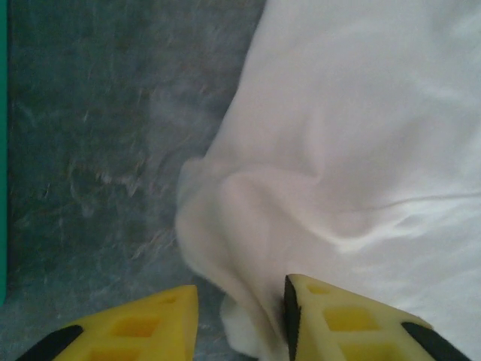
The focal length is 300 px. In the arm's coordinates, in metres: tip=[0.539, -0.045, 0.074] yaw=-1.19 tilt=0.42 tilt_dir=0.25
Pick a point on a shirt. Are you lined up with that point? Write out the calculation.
Shirt: at (361, 151)
Going straight down, the gripper lands at: (236, 258)
Gap right in the image ~ 0.063 m
Gap up in the image ~ 0.046 m
Image right, in the arm's axes = (cos(yaw), sin(yaw)) = (cos(-1.19), sin(-1.19)) = (0.372, -0.928)
Image up, in the arm's axes = (-sin(yaw), cos(yaw)) = (0.928, 0.372)
Move = gap right * image right + gap up * image up = 0.063 * (0.372, -0.928) + 0.046 * (0.928, 0.372) = (0.066, -0.041) m
New position = tip + move = (0.539, -0.045) + (0.066, -0.041) = (0.605, -0.086) m
Length of the move = sqrt(0.066**2 + (-0.041)**2) = 0.078 m
Lined up (within 0.02 m)? 0.078 >= 0.02, so no
